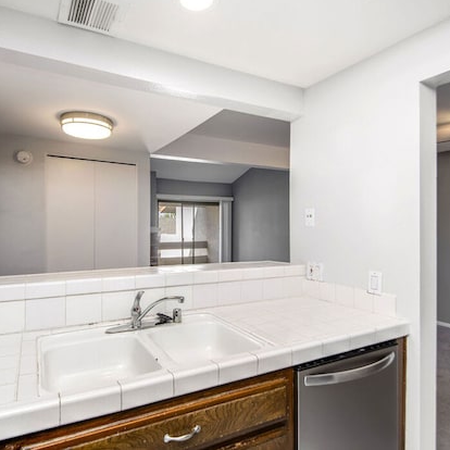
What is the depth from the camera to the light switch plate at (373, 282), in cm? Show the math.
Edges: (375, 271), (374, 294)
Real size across the view ≈ 12.3 cm
Size in pixels = √((375 − 374)² + (294 − 271)²) = 23 px
Focal length ≈ 310 px
Distance = focal length × real size / size in pixels = 310 × 12.3 / 23 = 165.8 cm
